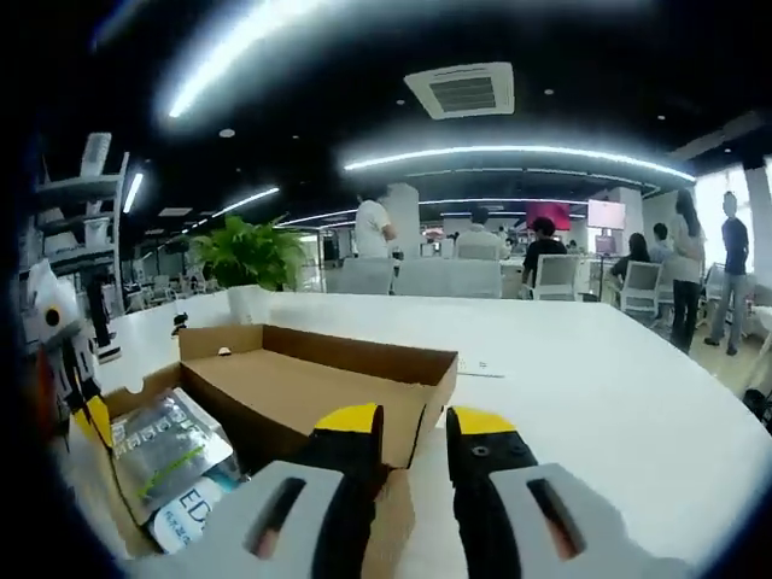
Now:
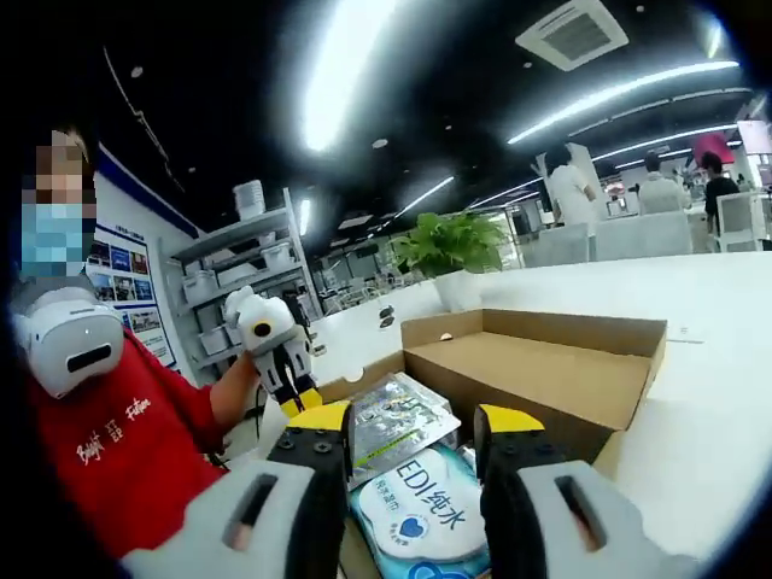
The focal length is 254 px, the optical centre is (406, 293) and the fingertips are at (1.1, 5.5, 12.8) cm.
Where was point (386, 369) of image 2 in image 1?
[164, 383]
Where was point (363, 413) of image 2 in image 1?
[143, 431]
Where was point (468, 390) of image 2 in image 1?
[237, 413]
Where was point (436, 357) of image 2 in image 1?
[208, 374]
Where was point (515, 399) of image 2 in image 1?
[283, 426]
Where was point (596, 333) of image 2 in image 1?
[383, 360]
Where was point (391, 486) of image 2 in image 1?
[178, 518]
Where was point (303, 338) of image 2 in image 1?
[87, 334]
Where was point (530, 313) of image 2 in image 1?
[315, 334]
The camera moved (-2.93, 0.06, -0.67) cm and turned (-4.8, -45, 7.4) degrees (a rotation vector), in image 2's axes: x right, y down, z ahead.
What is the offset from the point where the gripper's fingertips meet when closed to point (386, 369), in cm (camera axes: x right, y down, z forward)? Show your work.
Same point in image 1: (164, 383)
Lens distortion: too large to triangulate
Depth ≈ 32.2 cm
Right of the camera ≈ -2.6 cm
Down from the camera ≈ 10.0 cm
Offset = (right, down, depth) - fingertips = (-2.6, 10.0, 32.2) - (1.1, 5.5, 12.8) = (-3.7, 4.5, 19.4) cm
Between the fingers? no
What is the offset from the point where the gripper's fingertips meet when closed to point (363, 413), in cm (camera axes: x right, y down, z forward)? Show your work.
Same point in image 1: (143, 431)
Lens distortion: too large to triangulate
Depth ≈ 24.7 cm
Right of the camera ≈ -4.6 cm
Down from the camera ≈ 12.8 cm
Offset = (right, down, depth) - fingertips = (-4.6, 12.8, 24.7) - (1.1, 5.5, 12.8) = (-5.7, 7.3, 11.9) cm
Between the fingers? no
